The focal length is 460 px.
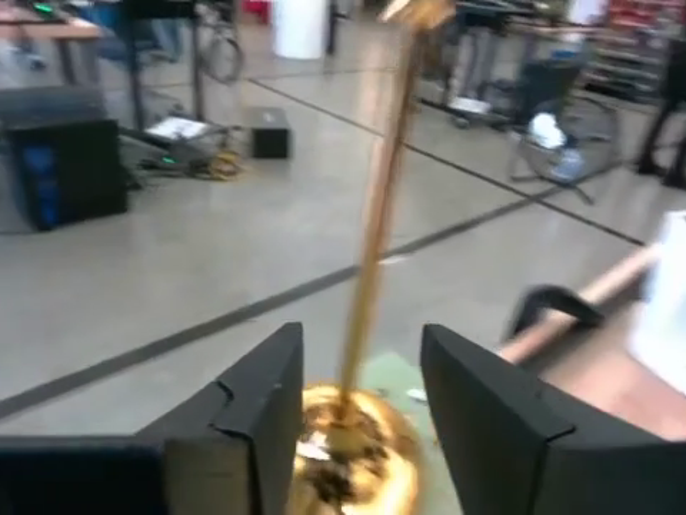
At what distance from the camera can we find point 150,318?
1677mm

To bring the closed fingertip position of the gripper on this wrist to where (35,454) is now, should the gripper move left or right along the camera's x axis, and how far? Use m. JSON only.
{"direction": "left", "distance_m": 0.029}

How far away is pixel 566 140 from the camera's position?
301.4 centimetres

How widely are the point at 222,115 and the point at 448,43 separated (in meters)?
2.01

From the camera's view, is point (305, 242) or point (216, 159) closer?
point (305, 242)

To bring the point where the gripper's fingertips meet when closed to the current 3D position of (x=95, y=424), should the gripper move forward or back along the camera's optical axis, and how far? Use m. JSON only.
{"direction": "forward", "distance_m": 1.173}

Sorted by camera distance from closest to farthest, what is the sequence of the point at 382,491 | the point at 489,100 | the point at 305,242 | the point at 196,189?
the point at 382,491 → the point at 305,242 → the point at 196,189 → the point at 489,100

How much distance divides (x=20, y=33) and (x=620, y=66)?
5.14 m

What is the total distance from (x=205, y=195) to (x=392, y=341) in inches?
55.84

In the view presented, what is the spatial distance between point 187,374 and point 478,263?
1.41 meters

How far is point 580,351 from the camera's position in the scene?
1.546ft

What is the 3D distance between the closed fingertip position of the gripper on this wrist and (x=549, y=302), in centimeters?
44.7

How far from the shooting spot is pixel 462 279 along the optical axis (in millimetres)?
2105

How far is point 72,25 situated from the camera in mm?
2058

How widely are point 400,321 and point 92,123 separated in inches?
62.24

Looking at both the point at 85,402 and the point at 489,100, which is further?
the point at 489,100

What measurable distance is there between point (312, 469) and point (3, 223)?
251.7cm

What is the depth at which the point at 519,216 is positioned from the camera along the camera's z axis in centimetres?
270.5

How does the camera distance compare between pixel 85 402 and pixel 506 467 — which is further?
pixel 85 402

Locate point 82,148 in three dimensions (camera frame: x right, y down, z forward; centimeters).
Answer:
(-116.2, -48.7, 200.6)

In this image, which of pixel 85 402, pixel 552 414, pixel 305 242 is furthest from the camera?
pixel 305 242

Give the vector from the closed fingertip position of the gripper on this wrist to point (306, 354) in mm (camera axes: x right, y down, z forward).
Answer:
(-134, 317, 1505)

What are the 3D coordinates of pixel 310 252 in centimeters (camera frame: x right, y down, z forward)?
(-15.2, -2.3, 216.1)

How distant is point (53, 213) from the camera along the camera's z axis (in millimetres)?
2049

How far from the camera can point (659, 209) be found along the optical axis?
2949mm

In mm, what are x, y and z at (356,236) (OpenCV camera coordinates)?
(66, -103, 2336)

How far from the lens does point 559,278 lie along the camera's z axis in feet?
7.21
